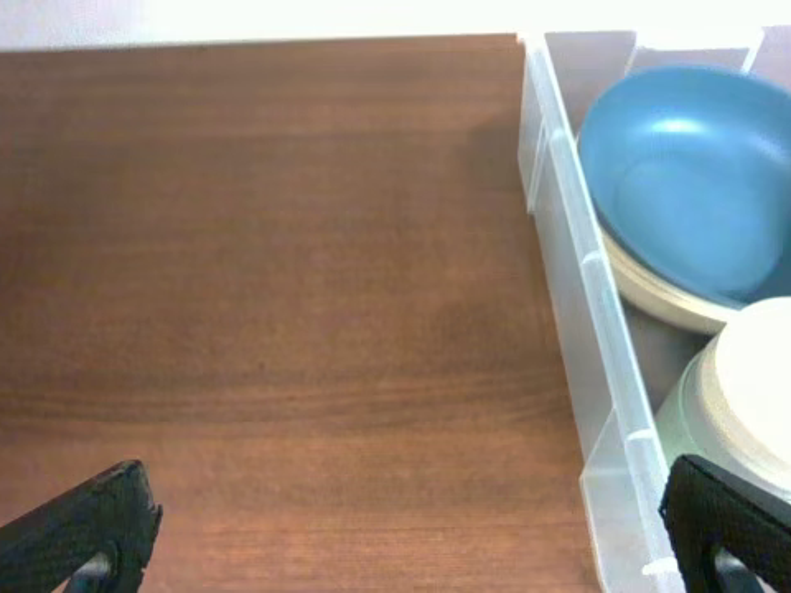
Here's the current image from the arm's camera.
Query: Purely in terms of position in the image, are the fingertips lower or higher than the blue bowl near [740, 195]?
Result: Lower.
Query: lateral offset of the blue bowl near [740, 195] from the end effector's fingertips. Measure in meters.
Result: Right: 0.242 meters.
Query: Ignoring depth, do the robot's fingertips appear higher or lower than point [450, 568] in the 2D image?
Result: Higher.
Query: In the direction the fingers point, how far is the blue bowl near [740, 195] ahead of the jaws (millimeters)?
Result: 319 millimeters.
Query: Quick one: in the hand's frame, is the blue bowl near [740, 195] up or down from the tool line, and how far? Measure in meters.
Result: Down: 0.033 meters.
